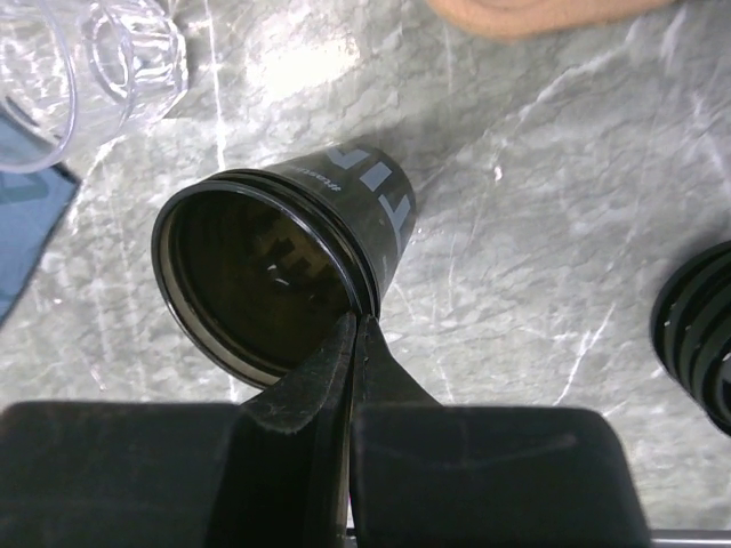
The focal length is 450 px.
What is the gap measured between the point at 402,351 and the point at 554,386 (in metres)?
0.098

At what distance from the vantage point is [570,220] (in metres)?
0.236

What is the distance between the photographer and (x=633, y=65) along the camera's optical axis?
0.200 metres

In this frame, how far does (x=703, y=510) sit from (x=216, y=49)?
42.2cm

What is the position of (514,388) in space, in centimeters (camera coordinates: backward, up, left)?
(-29.0, -7.6, -9.1)

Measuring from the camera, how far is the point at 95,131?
22.1cm

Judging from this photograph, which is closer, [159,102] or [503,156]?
[503,156]

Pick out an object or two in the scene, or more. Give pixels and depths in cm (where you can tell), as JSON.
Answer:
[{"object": "clear plastic cup", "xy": [91, 69]}, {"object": "open coffee cup", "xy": [371, 194], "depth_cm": 17.9}]

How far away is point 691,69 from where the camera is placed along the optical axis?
196mm

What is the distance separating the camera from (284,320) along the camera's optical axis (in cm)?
19.6

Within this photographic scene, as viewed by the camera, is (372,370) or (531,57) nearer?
(372,370)

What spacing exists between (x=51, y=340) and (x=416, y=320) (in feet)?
0.978

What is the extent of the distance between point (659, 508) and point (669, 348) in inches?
6.76

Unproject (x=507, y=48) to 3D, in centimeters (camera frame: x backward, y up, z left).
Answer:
(-20.7, 10.4, -6.2)

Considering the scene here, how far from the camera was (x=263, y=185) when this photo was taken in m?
0.142

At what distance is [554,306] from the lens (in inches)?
10.19

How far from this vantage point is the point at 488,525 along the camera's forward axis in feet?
0.093

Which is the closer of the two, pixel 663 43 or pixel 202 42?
pixel 663 43
